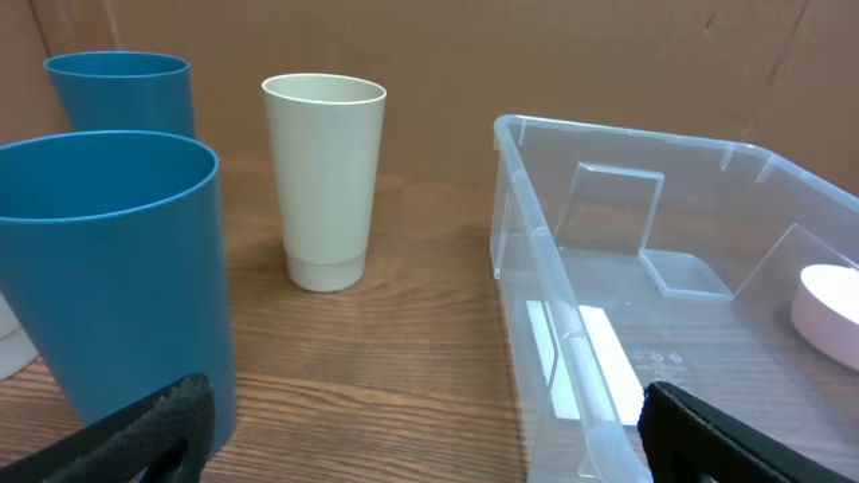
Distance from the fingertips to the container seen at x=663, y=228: 43.2 centimetres.
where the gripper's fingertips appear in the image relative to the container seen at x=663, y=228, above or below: Below.
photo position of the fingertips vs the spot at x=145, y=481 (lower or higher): Higher.
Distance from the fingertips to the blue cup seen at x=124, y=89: 31.5 centimetres.
